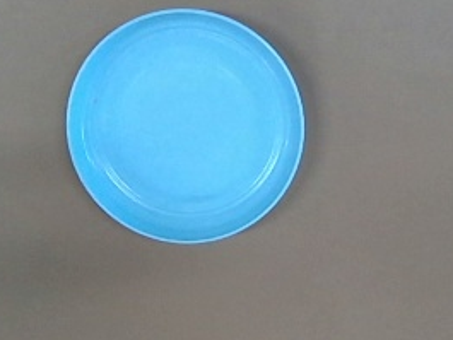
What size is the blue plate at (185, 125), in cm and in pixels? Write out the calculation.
Actual size ≈ 19.6 cm
Opposite edges: (67, 125), (303, 125)
Apparent size = 303 - 67 = 236 px
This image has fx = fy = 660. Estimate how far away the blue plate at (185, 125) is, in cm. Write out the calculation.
Distance = focal length · actual size / apparent size = 660 · 19.6 / 236 = 54.8 cm
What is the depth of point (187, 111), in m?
0.566
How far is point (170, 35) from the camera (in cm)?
55.0
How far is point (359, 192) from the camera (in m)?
0.579
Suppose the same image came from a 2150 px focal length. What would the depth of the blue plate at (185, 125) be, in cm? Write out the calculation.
Distance = focal length · actual size / apparent size = 2150 · 19.6 / 236 = 178.6 cm
